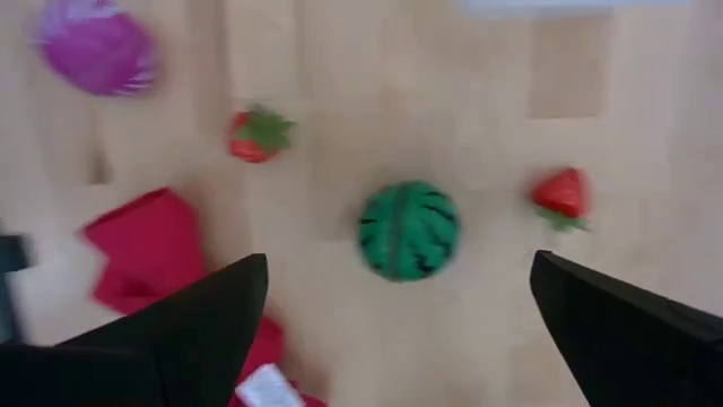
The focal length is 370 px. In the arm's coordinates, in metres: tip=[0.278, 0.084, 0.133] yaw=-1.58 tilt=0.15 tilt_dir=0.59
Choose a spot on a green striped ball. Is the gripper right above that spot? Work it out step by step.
Green striped ball: pixel (408, 230)
Where the gripper would land: (397, 198)
Gap right in the image: about 0.006 m
Gap up in the image: about -0.016 m
Image right, in the arm's axes = (cos(yaw), sin(yaw)) = (cos(-1.58), sin(-1.58)) = (-0.009, -1.000)
Image up, in the arm's axes = (-sin(yaw), cos(yaw)) = (1.000, -0.009)
Move = gap right * image right + gap up * image up = 0.006 * (-0.009, -1.000) + (-0.016) * (1.000, -0.009) = (-0.016, -0.006) m
Target = tip + move = (0.278, 0.084) + (-0.016, -0.006) = (0.262, 0.078) m
Length of the move = sqrt((-0.016)^2 + (-0.006)^2) = 0.017 m
Lined up (within 0.02 m)? 0.017 < 0.02, so yes
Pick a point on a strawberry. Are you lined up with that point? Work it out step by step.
Strawberry: pixel (562, 193)
Where the gripper would land: (397, 198)
Gap right in the image: about 0.100 m
Gap up in the image: about -0.001 m
Image right, in the arm's axes = (cos(yaw), sin(yaw)) = (cos(-1.58), sin(-1.58)) = (-0.009, -1.000)
Image up, in the arm's axes = (-sin(yaw), cos(yaw)) = (1.000, -0.009)
Move = gap right * image right + gap up * image up = 0.100 * (-0.009, -1.000) + (-0.001) * (1.000, -0.009) = (-0.002, -0.100) m
Target = tip + move = (0.278, 0.084) + (-0.002, -0.100) = (0.276, -0.016) m
Length of the move = sqrt((-0.002)^2 + (-0.100)^2) = 0.100 m
Lined up (within 0.02 m)? 0.100 >= 0.02, so no
